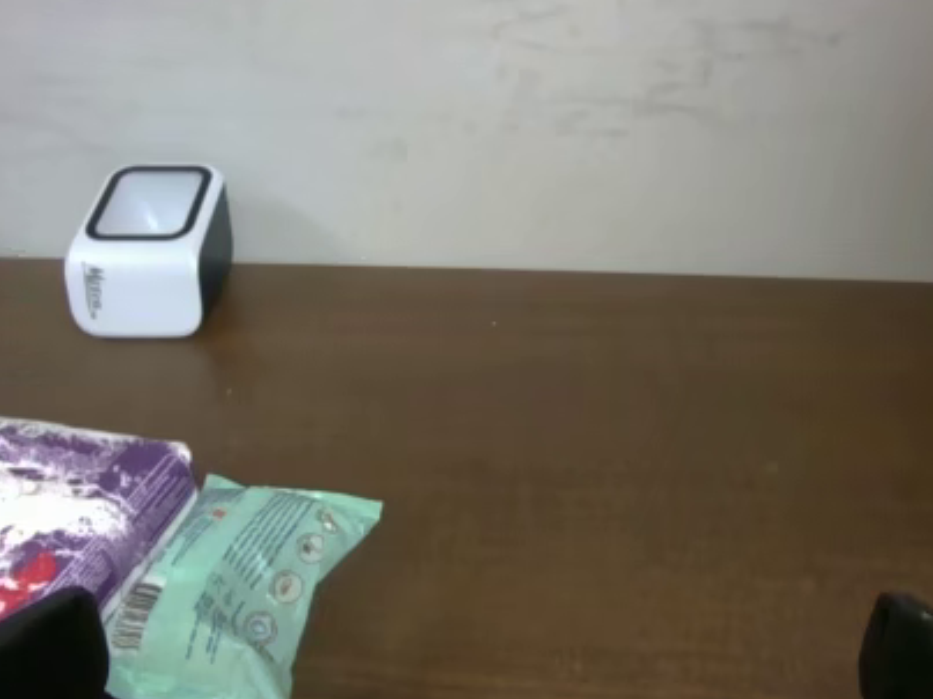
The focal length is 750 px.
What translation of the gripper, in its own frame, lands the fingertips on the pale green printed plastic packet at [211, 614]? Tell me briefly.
Move the gripper 3.6in to the left, 4.7in down and 5.0in forward.
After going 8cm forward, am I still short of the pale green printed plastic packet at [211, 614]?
yes
